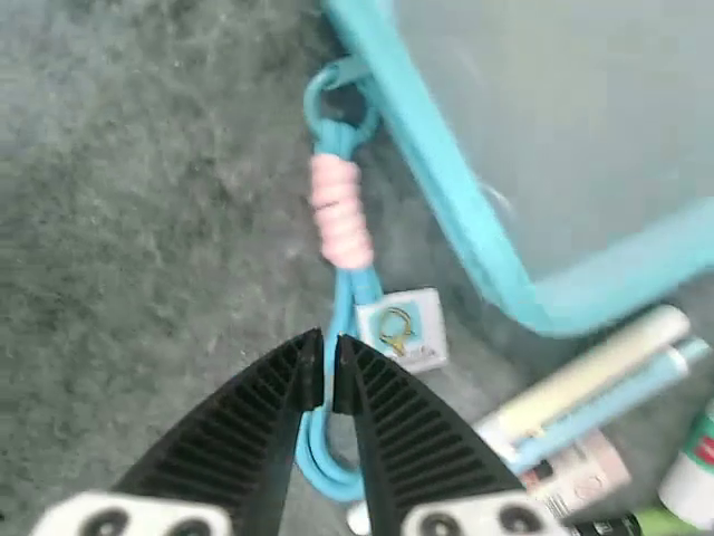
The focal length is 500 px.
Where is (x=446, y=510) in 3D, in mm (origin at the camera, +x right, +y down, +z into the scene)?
(12, 36, 76)

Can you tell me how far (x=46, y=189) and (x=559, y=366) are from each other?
18.7 cm

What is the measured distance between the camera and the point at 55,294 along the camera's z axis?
17.3 cm

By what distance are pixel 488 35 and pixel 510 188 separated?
0.048m

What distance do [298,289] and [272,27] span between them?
0.084m

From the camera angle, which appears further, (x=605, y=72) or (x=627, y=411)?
(x=627, y=411)

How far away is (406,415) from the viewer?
104 millimetres

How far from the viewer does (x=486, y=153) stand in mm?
165

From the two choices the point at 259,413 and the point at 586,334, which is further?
the point at 586,334

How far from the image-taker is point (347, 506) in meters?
0.197

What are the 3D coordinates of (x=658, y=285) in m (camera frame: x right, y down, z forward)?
(0.101, 0.006, 0.175)

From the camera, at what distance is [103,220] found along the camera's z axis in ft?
0.548

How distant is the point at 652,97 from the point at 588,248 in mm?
52

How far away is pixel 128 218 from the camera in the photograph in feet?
0.548

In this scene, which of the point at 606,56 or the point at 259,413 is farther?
the point at 606,56

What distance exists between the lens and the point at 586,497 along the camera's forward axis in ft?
0.604

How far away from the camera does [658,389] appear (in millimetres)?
189
